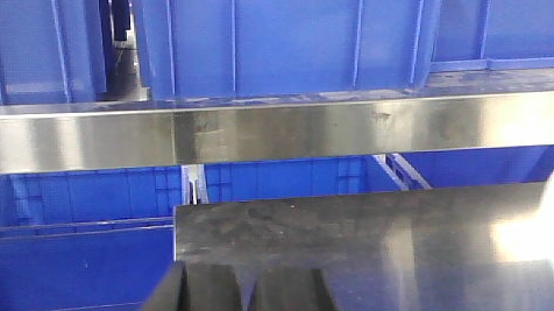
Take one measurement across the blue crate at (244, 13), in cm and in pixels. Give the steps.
True size: about 32.7 cm
Opposite edges: (134, 13), (437, 13)
Size in the image = 437 - 134 = 303 px
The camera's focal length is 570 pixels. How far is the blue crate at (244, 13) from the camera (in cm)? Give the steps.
Distance = focal length * true size / size in the image = 570 * 32.7 / 303 = 61.5 cm
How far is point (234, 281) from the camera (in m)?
0.112
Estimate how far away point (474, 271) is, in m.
0.478
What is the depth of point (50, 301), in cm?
113.1
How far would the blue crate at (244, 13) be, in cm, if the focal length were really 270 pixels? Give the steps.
Distance = focal length * true size / size in the image = 270 * 32.7 / 303 = 29.1 cm
